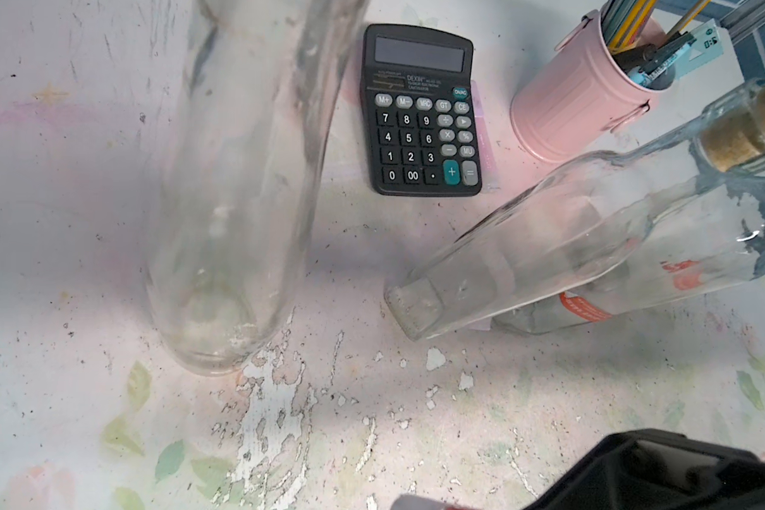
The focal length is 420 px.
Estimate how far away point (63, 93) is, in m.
0.33
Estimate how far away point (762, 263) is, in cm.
23.4
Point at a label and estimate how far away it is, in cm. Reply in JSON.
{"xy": [577, 305], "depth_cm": 32.4}
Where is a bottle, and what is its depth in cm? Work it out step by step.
Location: (573, 226)
Endpoints: (595, 152), (647, 234)
Apparent size = √((647 − 595)² + (234 − 152)²) = 97 px
Real size ≈ 4.2 cm
Distance from the camera = focal length × real size / apparent size = 420 × 4.2 / 97 = 18.2 cm
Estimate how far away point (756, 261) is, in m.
0.23
